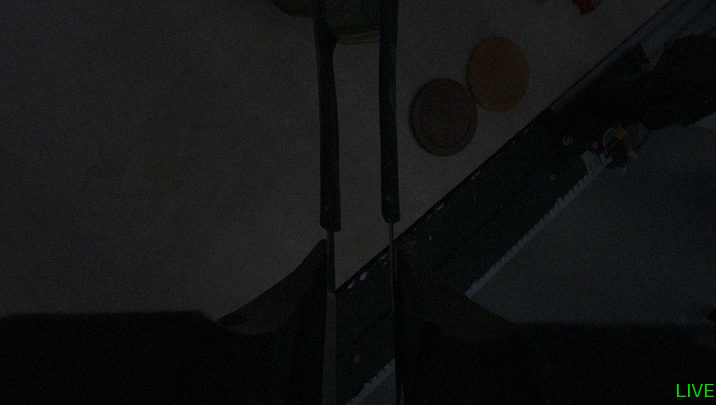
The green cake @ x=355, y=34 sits 0.153 m from the camera.
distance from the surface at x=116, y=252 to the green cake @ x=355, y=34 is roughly 0.320 m
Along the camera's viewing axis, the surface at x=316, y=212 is 0.400 m out.
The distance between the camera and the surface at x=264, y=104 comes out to 0.369 m.
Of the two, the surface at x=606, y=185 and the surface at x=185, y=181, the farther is the surface at x=606, y=185.
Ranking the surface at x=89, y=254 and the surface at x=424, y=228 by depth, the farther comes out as the surface at x=424, y=228.
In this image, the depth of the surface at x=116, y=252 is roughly 0.342 m.
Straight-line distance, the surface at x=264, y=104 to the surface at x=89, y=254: 0.216 m.
